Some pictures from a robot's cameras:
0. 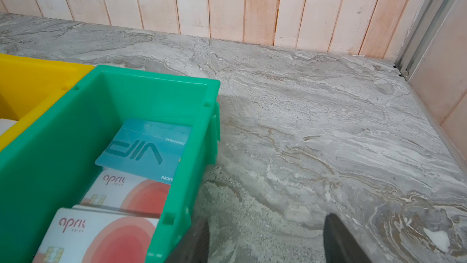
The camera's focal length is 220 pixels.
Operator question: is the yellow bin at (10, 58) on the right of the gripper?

No.

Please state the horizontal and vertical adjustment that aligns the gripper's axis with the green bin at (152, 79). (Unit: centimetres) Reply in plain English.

The move is 10.3 cm left and 0.8 cm up.

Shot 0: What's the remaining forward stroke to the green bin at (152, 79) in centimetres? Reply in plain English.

Roughly 13.6 cm.

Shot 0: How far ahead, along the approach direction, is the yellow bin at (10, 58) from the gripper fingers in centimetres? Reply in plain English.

Roughly 14.7 cm.

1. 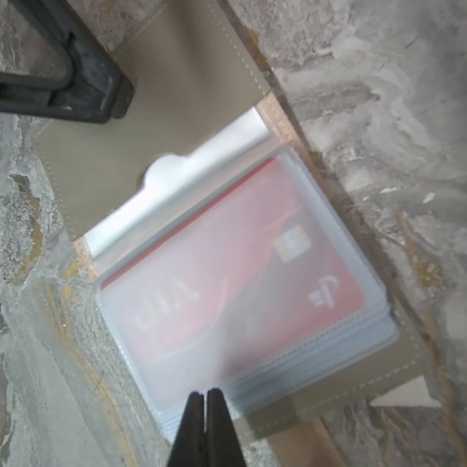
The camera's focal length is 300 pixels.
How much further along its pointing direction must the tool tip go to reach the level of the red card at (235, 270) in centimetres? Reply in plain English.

2.8 cm in the pointing direction.

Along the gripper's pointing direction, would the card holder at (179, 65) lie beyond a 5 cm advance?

Yes.

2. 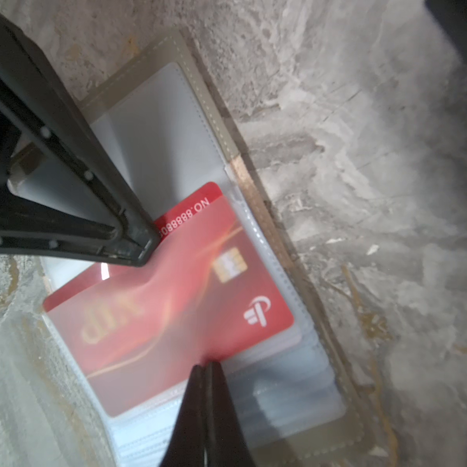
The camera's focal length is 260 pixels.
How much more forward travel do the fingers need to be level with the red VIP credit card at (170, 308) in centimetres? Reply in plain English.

1.5 cm more.

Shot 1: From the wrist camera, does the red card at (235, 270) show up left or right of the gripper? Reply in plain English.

From what I can see, right.

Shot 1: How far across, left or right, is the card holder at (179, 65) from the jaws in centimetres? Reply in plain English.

0.8 cm left, more or less.

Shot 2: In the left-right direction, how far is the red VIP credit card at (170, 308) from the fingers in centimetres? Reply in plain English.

1.1 cm left or so.

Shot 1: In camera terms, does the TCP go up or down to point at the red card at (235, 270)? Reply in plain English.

I'd say up.

